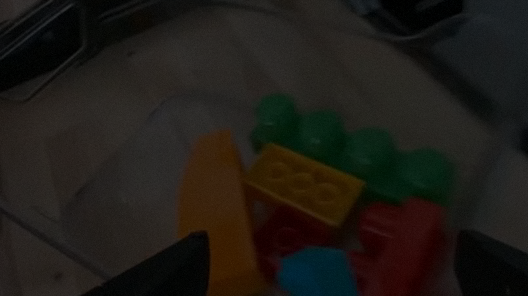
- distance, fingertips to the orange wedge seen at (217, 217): 4.9 inches
